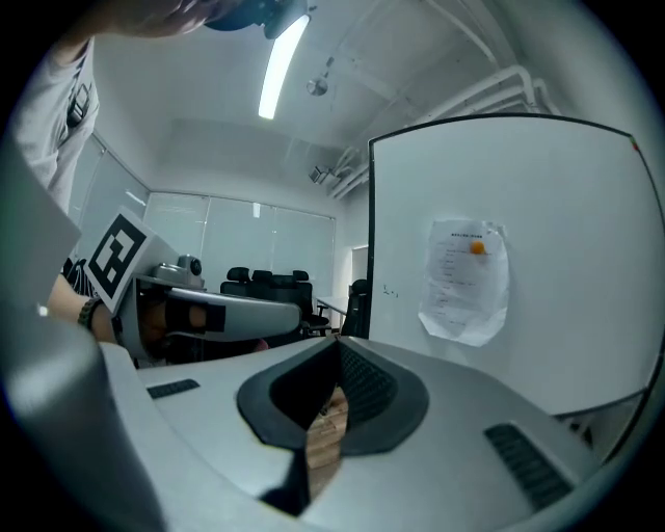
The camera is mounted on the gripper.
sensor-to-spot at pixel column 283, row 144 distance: 2.6 meters
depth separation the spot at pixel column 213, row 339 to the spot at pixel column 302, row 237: 2.8 meters
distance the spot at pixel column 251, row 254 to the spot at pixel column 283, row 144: 2.2 meters
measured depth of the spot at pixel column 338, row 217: 3.2 meters
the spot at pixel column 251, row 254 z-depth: 2.5 meters
